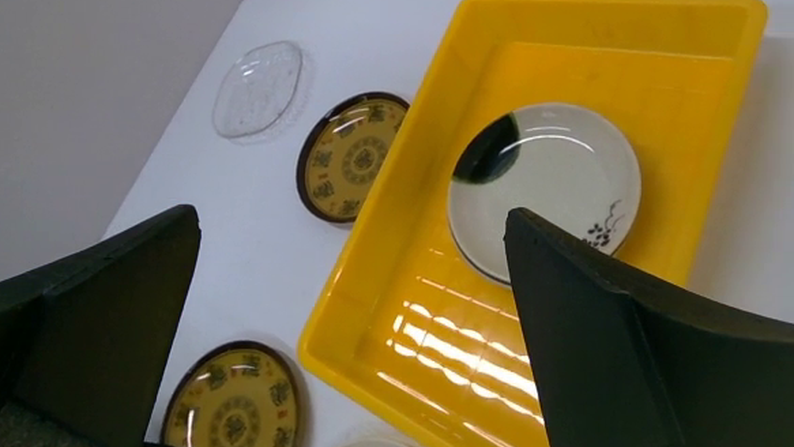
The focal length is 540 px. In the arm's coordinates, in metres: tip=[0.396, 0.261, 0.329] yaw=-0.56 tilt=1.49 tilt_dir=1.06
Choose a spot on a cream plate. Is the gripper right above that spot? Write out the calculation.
Cream plate: pixel (559, 161)
Going straight down, the gripper lands at: (589, 397)
Gap right in the picture ≈ 0.018 m (as if seen from straight overhead; perspective puts the point's pixel left of the landing spot)
Gap up in the picture ≈ 0.173 m
Picture right, in the arm's axes = (cos(yaw), sin(yaw)) = (cos(-0.56), sin(-0.56)) = (0.847, -0.531)
Picture up, in the arm's axes = (-sin(yaw), cos(yaw)) = (0.531, 0.847)
Move = gap right × picture right + gap up × picture up = 0.018 × (0.847, -0.531) + 0.173 × (0.531, 0.847) = (0.107, 0.137) m
New position = tip + move = (0.396, 0.261) + (0.107, 0.137) = (0.503, 0.398) m
Length of the move = √(0.107² + 0.137²) = 0.174 m
Lined up (within 0.02 m)? 0.174 ≥ 0.02, so no
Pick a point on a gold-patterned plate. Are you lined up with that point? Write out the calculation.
Gold-patterned plate: pixel (232, 420)
Going straight down, the gripper lands at: (589, 397)
Gap right in the picture ≈ -0.321 m
Gap up in the picture ≈ 0.005 m (as if seen from straight overhead; perspective puts the point's pixel below the landing spot)
Picture right, in the arm's axes = (cos(yaw), sin(yaw)) = (cos(-0.56), sin(-0.56)) = (0.847, -0.531)
Picture up, in the arm's axes = (-sin(yaw), cos(yaw)) = (0.531, 0.847)
Move = gap right × picture right + gap up × picture up = -0.321 × (0.847, -0.531) + 0.005 × (0.531, 0.847) = (-0.269, 0.175) m
New position = tip + move = (0.396, 0.261) + (-0.269, 0.175) = (0.127, 0.436) m
Length of the move = √((-0.269)² + 0.175²) = 0.321 m
Lined up (within 0.02 m)? 0.321 ≥ 0.02, so no
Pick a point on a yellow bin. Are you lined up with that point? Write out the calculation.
Yellow bin: pixel (414, 334)
Going straight down, the gripper lands at: (589, 397)
Gap right in the picture ≈ -0.130 m
Gap up in the picture ≈ 0.060 m
Picture right, in the arm's axes = (cos(yaw), sin(yaw)) = (cos(-0.56), sin(-0.56)) = (0.847, -0.531)
Picture up, in the arm's axes = (-sin(yaw), cos(yaw)) = (0.531, 0.847)
Move = gap right × picture right + gap up × picture up = -0.130 × (0.847, -0.531) + 0.060 × (0.531, 0.847) = (-0.078, 0.120) m
New position = tip + move = (0.396, 0.261) + (-0.078, 0.120) = (0.318, 0.381) m
Length of the move = √((-0.078)² + 0.120²) = 0.143 m
Lined up (within 0.02 m)? 0.143 ≥ 0.02, so no
